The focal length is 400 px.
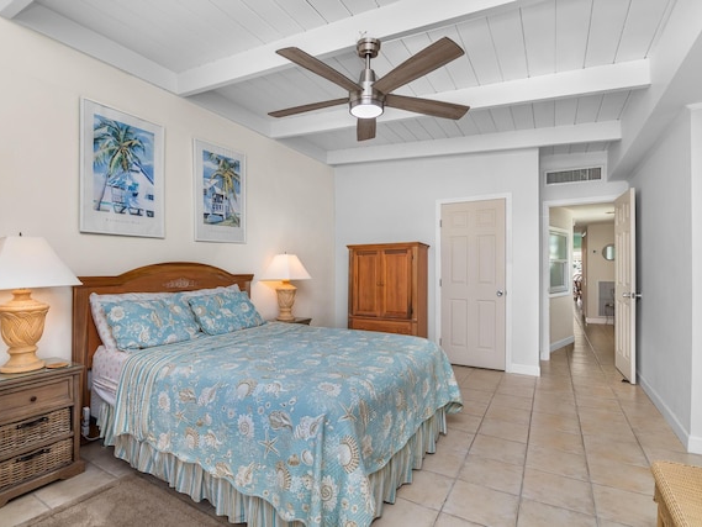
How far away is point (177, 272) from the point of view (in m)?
3.28

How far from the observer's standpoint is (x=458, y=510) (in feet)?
6.86

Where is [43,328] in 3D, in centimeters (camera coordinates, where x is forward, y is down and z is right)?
(237, 40, -187)

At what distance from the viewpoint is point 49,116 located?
253 centimetres

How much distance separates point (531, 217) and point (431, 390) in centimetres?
293

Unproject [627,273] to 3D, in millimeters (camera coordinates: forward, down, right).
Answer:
(4544, 109, 3046)

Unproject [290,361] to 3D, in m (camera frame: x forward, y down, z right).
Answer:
(2.30, 0.56, -0.35)

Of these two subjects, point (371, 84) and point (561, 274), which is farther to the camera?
point (561, 274)

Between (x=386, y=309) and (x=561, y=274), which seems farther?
(x=561, y=274)

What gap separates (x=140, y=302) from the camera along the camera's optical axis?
2.76 meters

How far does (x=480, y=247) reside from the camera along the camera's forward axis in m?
5.00

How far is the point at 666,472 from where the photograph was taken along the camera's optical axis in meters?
1.75

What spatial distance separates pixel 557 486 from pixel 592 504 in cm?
19

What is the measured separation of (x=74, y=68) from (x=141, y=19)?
581 millimetres

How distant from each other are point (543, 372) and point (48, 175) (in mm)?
5200

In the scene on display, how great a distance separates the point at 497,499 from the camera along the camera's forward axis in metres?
2.20

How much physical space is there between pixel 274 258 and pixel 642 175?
4.07 meters

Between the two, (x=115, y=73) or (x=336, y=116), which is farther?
(x=336, y=116)

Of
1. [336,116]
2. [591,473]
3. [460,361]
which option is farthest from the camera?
[460,361]

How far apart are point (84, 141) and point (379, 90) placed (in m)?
2.03

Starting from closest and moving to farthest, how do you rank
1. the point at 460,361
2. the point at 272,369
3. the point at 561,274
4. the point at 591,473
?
the point at 272,369 < the point at 591,473 < the point at 460,361 < the point at 561,274

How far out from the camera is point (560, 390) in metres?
4.14

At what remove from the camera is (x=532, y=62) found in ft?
10.2
